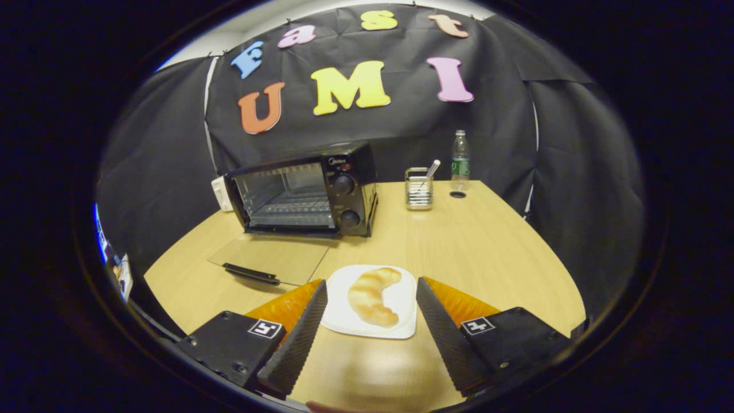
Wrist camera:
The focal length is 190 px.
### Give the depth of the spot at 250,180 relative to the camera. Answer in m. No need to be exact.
0.40m.

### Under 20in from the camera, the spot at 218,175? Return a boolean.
False

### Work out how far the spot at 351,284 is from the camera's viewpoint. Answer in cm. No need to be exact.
25cm.

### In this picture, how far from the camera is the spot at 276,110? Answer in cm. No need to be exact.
71cm.

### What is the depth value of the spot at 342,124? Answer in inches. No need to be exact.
29in.

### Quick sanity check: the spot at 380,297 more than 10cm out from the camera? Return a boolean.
True

